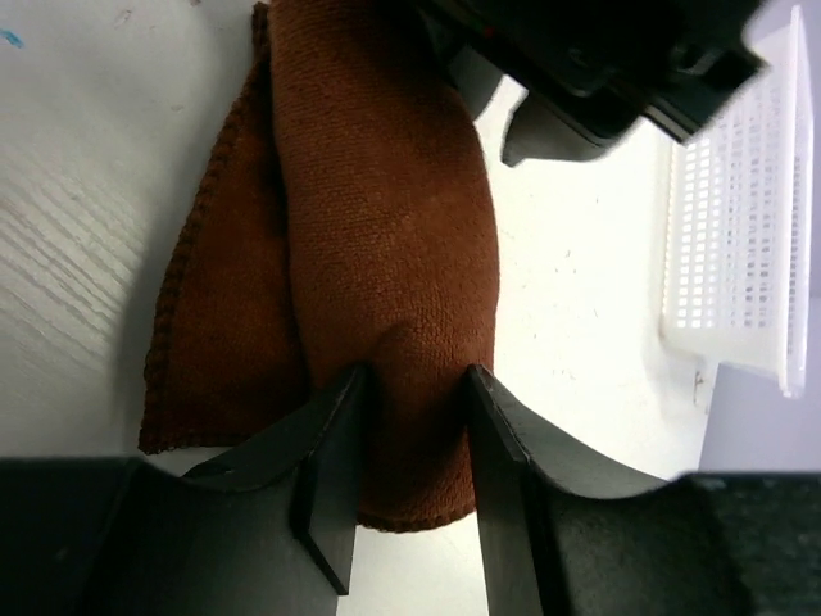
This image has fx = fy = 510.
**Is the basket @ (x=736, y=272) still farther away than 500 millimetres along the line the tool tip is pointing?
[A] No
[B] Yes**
A

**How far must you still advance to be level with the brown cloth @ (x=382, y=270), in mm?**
11 millimetres

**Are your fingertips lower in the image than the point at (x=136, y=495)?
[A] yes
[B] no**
B

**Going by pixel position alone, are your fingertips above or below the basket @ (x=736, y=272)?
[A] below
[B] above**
A

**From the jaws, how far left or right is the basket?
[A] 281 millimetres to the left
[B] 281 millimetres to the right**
B

